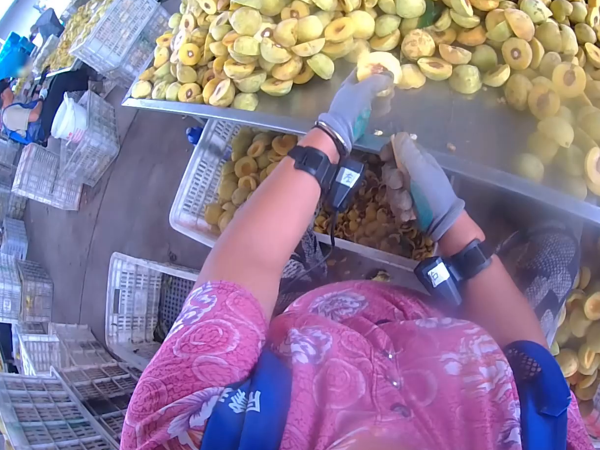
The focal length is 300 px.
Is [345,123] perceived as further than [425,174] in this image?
Yes

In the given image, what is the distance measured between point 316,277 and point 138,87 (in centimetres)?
77.5

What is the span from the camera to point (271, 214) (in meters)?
0.342

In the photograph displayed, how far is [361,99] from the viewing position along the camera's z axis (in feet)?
1.251

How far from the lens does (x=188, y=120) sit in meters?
1.327

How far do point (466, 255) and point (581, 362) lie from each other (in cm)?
47.7

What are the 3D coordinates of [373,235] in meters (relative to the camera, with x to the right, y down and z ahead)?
(0.171, 0.024, 0.693)

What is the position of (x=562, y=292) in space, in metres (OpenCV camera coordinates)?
(0.336, 0.094, 0.276)

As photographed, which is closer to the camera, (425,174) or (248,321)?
(248,321)

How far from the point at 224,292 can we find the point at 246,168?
676mm

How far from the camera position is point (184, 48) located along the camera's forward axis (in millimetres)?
646

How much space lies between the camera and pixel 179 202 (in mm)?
841

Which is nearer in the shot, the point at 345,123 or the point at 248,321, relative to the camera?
the point at 248,321

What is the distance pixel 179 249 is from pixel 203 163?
44.3cm

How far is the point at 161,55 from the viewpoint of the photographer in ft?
2.386

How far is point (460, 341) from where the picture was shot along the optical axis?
0.234m

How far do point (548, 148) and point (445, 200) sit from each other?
0.237m

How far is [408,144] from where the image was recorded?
1.102ft

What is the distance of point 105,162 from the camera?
58.11 inches

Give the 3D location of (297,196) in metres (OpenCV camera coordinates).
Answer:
(-0.003, -0.034, 0.361)

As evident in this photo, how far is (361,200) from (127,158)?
4.386 ft
